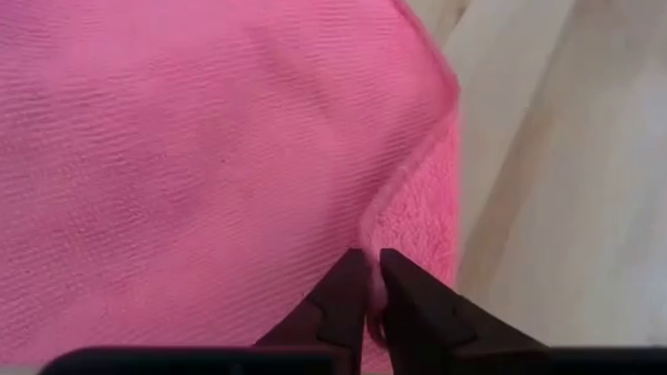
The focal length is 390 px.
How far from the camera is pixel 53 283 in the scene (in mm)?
108

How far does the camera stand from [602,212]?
0.538 ft

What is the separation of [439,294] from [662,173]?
169 mm

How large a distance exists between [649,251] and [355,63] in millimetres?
147

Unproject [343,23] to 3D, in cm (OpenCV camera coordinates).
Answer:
(0.4, -6.5, 15.6)

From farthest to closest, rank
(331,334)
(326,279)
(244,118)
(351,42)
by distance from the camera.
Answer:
(351,42)
(244,118)
(326,279)
(331,334)

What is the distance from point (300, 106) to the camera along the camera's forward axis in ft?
0.463

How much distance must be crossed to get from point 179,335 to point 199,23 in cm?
10.3

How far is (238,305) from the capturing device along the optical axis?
11.7cm

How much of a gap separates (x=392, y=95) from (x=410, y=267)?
0.266 ft

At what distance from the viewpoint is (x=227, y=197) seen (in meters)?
0.127

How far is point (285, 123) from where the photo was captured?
0.138 m

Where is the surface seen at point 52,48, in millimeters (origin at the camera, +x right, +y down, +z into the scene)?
(-85, -42, 120)

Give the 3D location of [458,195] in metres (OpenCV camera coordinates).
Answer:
(0.047, 0.003, 0.148)

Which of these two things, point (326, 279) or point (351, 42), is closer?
point (326, 279)

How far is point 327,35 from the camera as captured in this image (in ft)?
0.499

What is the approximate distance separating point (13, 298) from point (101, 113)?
5.6 centimetres

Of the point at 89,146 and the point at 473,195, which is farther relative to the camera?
the point at 473,195

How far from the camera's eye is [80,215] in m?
0.113

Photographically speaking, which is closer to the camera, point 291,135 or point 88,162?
point 88,162

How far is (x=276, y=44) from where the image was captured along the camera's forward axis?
144mm

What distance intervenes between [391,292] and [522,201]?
93mm

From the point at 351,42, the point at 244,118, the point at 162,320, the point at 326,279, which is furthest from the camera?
the point at 351,42
